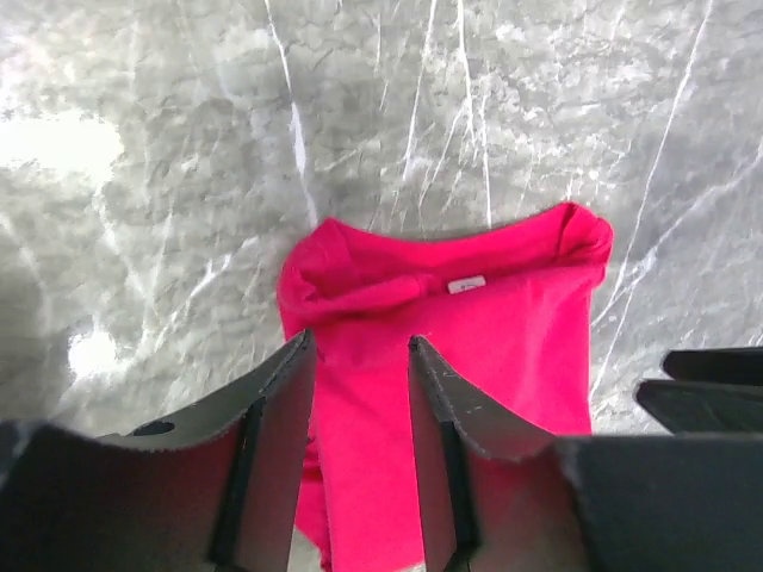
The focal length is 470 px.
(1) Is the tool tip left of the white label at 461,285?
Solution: yep
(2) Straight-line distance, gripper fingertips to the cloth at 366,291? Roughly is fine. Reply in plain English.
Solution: Right now, the cloth at 366,291 is 9 cm from the gripper tips.
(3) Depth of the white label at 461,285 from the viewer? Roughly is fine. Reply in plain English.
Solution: The white label at 461,285 has a depth from the camera of 27 cm.
